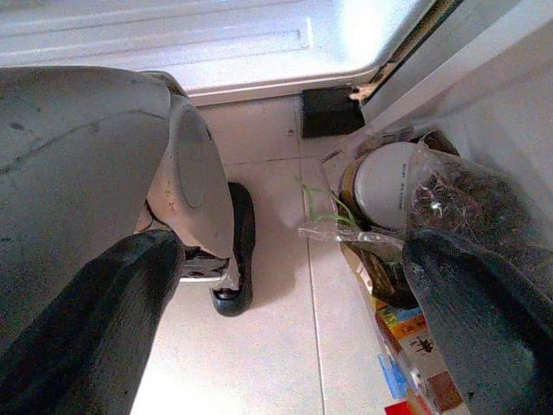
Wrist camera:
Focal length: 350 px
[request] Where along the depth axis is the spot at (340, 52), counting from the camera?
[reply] 17.1 in
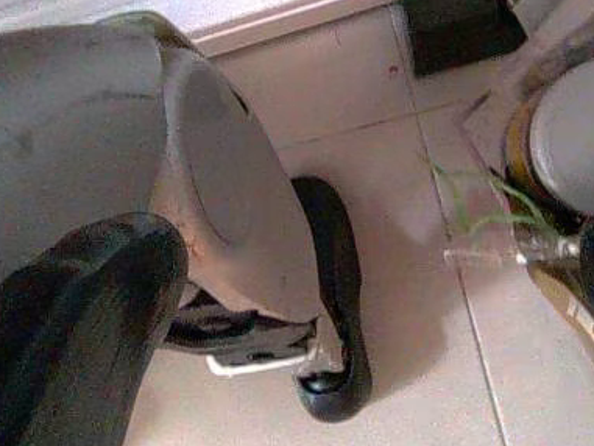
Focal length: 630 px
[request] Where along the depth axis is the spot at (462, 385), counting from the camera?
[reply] 21.9 in
